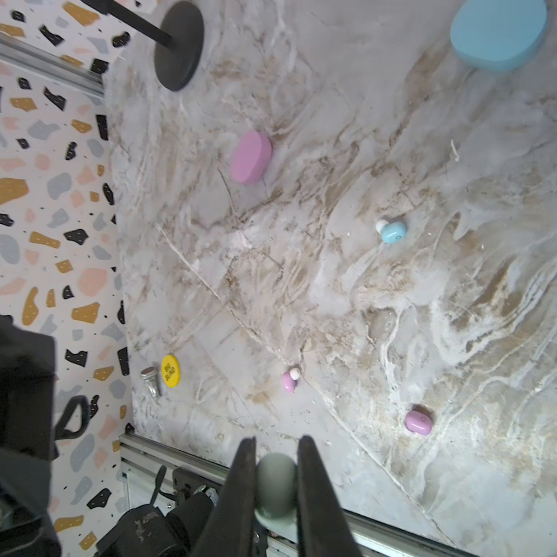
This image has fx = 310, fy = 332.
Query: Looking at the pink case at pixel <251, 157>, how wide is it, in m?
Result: About 0.045 m, judging by the image.
